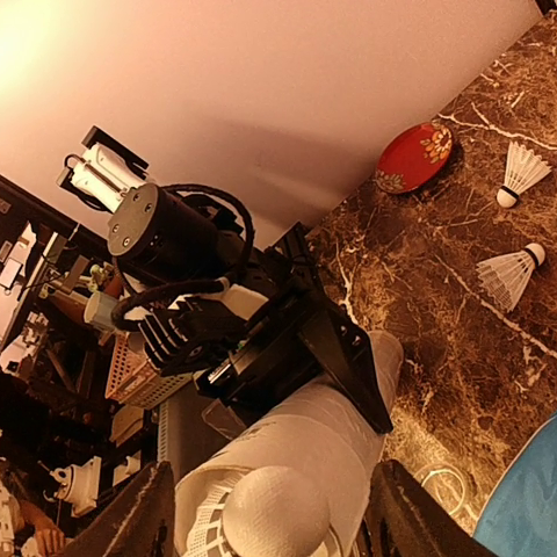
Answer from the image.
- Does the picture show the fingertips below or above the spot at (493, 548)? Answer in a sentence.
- In the picture, the fingertips are above the spot at (493, 548).
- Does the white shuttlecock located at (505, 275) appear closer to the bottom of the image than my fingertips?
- No.
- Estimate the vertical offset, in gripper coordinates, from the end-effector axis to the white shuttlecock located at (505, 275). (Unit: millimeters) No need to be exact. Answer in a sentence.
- Move the gripper 65 millimetres down.
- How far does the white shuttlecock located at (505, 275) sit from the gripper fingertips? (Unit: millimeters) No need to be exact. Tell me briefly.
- Roughly 365 millimetres.
